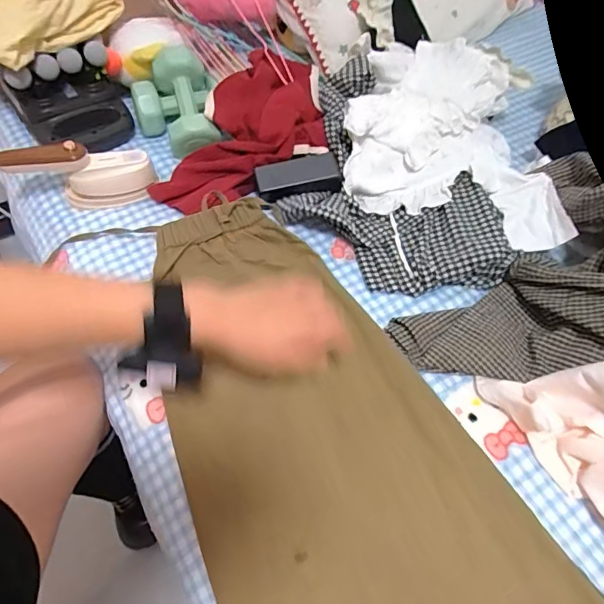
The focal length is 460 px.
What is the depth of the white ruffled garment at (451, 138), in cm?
70.9
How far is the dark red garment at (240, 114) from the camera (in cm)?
74.2
